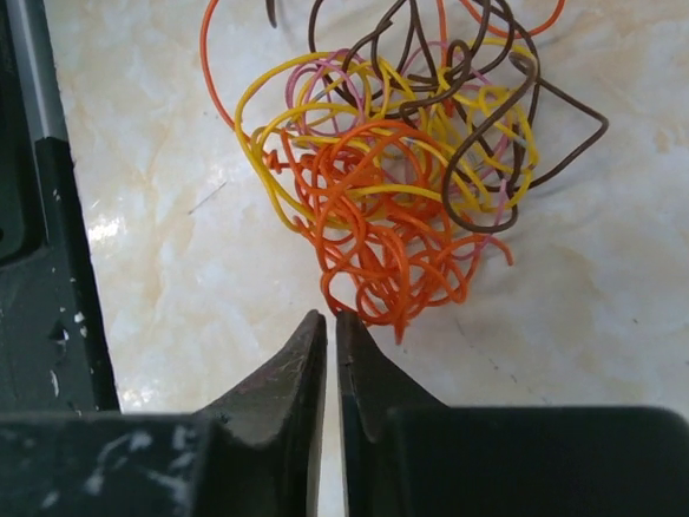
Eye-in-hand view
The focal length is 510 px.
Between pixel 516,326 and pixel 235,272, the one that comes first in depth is pixel 516,326.
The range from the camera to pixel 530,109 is 168 mm.
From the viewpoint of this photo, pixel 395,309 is 163 mm away.
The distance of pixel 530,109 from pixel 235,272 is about 120 mm.
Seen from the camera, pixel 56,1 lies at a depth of 233 mm.
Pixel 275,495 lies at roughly 51 mm from the camera.
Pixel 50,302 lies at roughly 216 mm from the camera.
